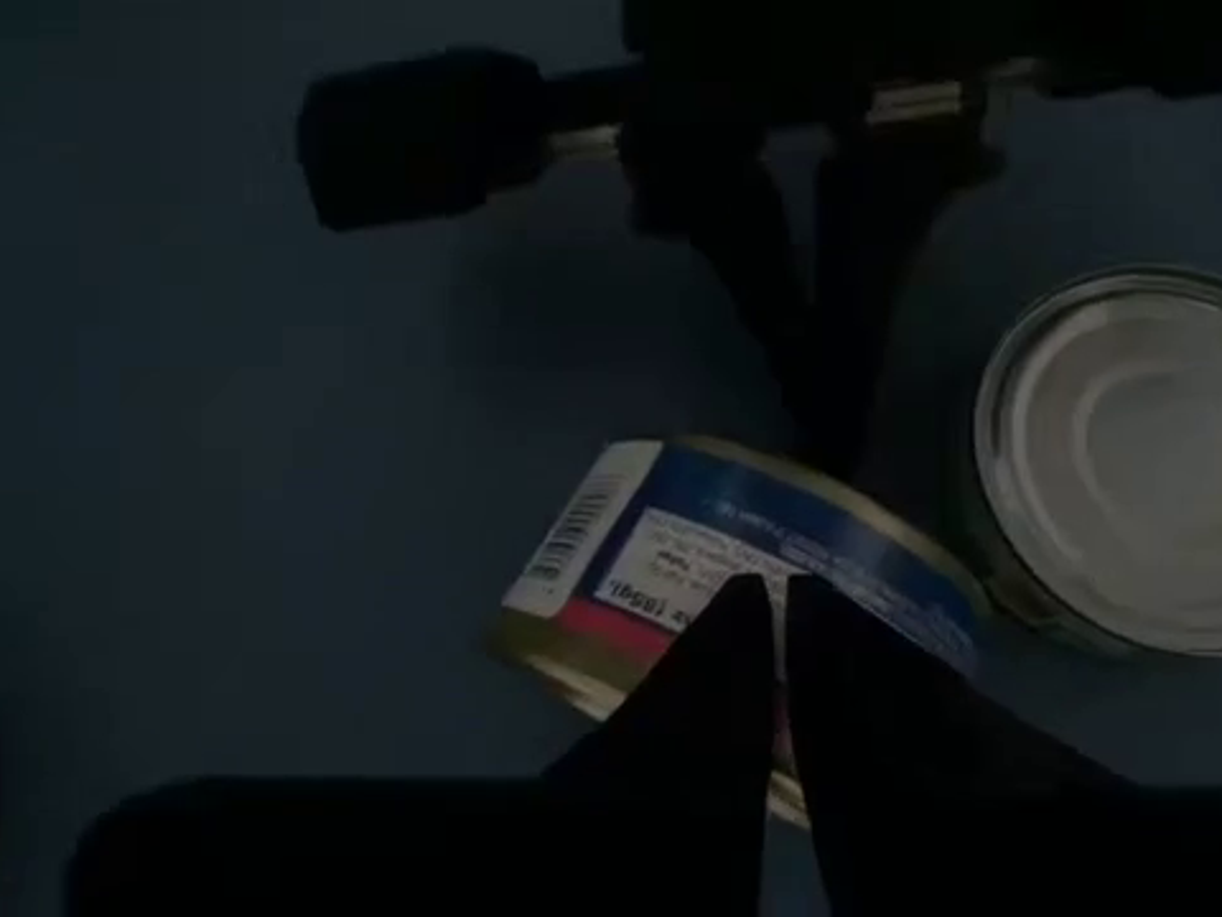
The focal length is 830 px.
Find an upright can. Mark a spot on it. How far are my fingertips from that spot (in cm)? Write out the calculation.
Where the fingertips would meet: pixel (774, 604), depth ~ 10.9 cm
Upright can: pixel (1179, 459), depth ~ 17.4 cm
Ahead = object depth - fingertip depth = 17.4 - 10.9 = 6.5 cm
Right of the fingertips ~ 9.3 cm
Down from the fingertips ~ -1.9 cm
Straight-line distance = sqrt(ahead**2 + right**2 + down**2) = sqrt(6.5**2 + 9.3**2 + (-1.9)**2) = 11.5 cm
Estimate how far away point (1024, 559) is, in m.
0.171
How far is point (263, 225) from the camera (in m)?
0.233
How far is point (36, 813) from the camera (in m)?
0.186
